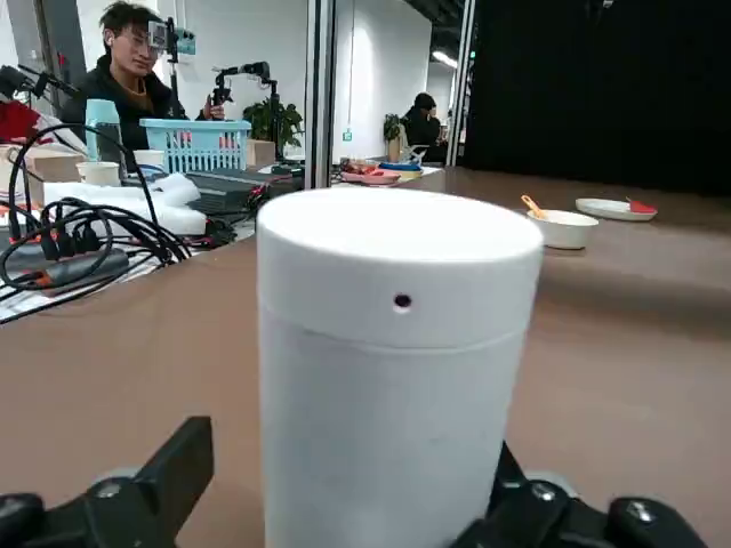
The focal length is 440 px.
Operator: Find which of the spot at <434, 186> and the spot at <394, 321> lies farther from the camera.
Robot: the spot at <434, 186>
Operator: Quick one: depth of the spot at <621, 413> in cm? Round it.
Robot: 33 centimetres
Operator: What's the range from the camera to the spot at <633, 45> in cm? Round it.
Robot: 151 centimetres
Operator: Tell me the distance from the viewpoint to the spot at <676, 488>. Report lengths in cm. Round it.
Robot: 26 centimetres
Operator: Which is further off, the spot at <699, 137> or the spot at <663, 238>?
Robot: the spot at <699, 137>
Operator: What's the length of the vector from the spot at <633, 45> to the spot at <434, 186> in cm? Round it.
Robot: 90 centimetres
